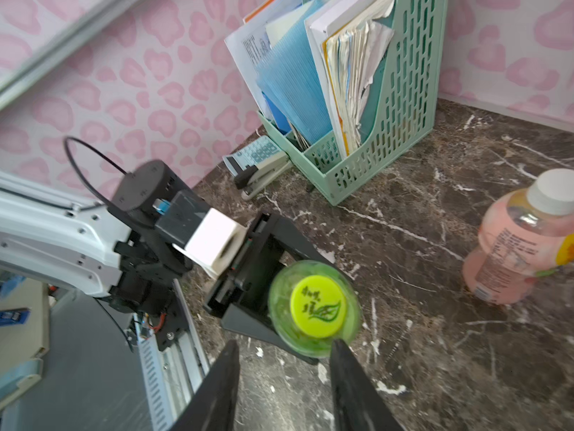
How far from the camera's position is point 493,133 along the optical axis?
1.510 feet

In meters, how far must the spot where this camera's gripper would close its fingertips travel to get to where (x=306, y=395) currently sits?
0.333

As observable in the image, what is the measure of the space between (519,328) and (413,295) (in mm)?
121

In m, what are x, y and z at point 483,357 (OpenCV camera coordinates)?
(0.250, 0.168, 0.309)

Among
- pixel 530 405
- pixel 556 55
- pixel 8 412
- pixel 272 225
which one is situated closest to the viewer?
pixel 272 225

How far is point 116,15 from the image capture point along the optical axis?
0.479 m

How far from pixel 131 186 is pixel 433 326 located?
1.381 feet

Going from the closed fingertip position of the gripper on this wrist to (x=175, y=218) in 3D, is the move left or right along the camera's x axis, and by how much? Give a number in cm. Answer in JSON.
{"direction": "left", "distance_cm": 7.0}

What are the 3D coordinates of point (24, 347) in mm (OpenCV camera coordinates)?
(-686, 320, 614)

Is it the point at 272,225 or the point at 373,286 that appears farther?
the point at 373,286

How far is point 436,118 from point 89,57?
0.761 metres

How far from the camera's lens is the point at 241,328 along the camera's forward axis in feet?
0.628

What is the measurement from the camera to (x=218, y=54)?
649mm

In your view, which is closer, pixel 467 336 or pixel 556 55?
pixel 467 336

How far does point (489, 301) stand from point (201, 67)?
2.489ft

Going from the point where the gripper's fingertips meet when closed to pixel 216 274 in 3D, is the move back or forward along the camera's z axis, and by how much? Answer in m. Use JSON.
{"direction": "forward", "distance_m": 0.066}

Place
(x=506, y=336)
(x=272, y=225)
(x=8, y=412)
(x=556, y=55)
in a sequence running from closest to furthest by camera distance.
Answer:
1. (x=272, y=225)
2. (x=506, y=336)
3. (x=556, y=55)
4. (x=8, y=412)

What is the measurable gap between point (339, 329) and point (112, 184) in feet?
2.479

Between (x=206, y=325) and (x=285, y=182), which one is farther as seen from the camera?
(x=285, y=182)

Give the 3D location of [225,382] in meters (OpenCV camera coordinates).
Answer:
(-0.019, 0.047, 0.072)

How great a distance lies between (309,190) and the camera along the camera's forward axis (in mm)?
555

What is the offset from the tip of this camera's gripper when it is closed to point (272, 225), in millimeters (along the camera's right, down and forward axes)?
(-12, -43, 125)

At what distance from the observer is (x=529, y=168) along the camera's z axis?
0.403 metres

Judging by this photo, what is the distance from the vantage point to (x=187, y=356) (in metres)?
0.461

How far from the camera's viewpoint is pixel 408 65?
0.381 meters

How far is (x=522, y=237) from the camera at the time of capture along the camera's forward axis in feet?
0.703

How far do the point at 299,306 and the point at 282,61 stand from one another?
41.2 cm
